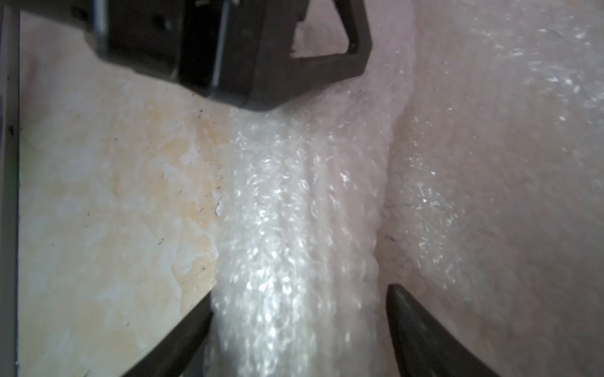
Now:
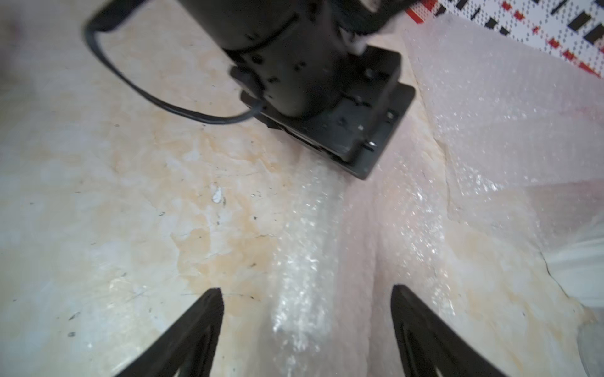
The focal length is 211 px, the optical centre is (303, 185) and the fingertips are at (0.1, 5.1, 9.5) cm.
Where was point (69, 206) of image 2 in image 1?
[79, 245]
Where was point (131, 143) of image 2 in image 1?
[129, 157]
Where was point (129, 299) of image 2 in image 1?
[133, 356]
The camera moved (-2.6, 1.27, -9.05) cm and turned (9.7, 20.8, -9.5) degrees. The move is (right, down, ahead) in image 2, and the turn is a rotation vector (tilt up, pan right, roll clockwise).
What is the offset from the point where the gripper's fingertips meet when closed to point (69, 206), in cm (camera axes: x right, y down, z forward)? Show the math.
In image 1: (79, 245)
Lens distortion: small
With the camera's turn undone = (79, 245) rotated by (-9.7, -20.8, 9.5) degrees = (-272, 272)
Parallax in x = -272 − 69 = -341 px
Pixels from centre = -272 − 303 = -575 px
Depth = (focal length × move right − pixels from centre × move ahead) / parallax = (211 × (-2.6) − (-575) × (-9.05)) / (-341) = (-548.6 − 5203.75) / (-341) = -5752.35 / (-341) = 16.9 cm
Right of the camera = (x − centre x) × depth / focal length = (69 − 303) × 16.9 / 211 = -18.7 cm
Down from the camera = (y − centre y) × depth / focal length = (206 − 185) × 16.9 / 211 = 1.7 cm
Offset = (right, down, depth) − fingertips = (-18.7, 1.7, 16.9) − (0.1, 5.1, 9.5) = (-18.8, -3.4, 7.4) cm
If I closed now, would that point be between the fingertips? no
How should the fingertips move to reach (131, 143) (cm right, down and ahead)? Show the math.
In image 1: (129, 157)
Lens distortion: small
With the camera's turn undone = (129, 157) rotated by (-9.7, -20.8, 9.5) degrees = (-47, 137)
Parallax in x = -47 − 131 = -178 px
Pixels from centre = -47 − 303 = -350 px
Depth = (focal length × move right − pixels from centre × move ahead) / parallax = (211 × (-2.6) − (-350) × (-9.05)) / (-178) = (-548.6 − 3167.5) / (-178) = -3716.1 / (-178) = 20.9 cm
Right of the camera ≈ -17.0 cm
Down from the camera ≈ -3.9 cm
Offset = (right, down, depth) − fingertips = (-17.0, -3.9, 20.9) − (0.1, 5.1, 9.5) = (-17.1, -9.0, 11.4) cm
If I closed now, would that point be between the fingertips? no
